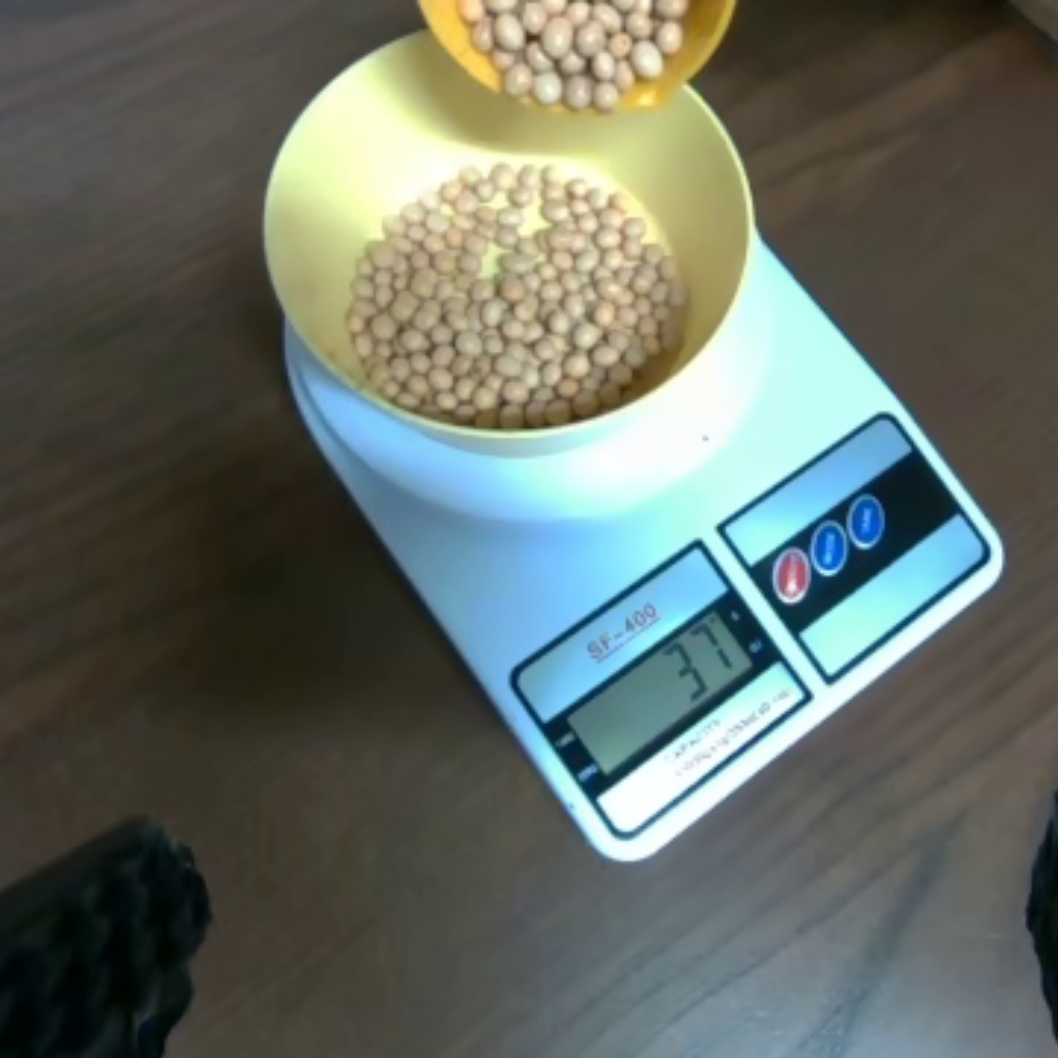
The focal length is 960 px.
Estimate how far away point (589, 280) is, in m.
0.266
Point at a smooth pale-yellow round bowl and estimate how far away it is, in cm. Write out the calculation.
Position in the image: (404, 121)
Endpoints: (265, 203), (734, 301)
Size in the image = √((734 − 265)² + (301 − 203)²) = 479 px
True size ≈ 11.7 cm
Depth = focal length × true size / size in the image = 960 × 11.7 / 479 = 23.4 cm
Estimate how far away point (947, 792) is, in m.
0.278
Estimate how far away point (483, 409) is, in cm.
25.4
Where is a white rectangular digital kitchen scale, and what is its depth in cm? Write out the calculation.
Position in the image: (671, 627)
Endpoints: (435, 618), (834, 327)
Size in the image = √((834 − 435)² + (618 − 327)²) = 494 px
True size ≈ 15.1 cm
Depth = focal length × true size / size in the image = 960 × 15.1 / 494 = 29.3 cm
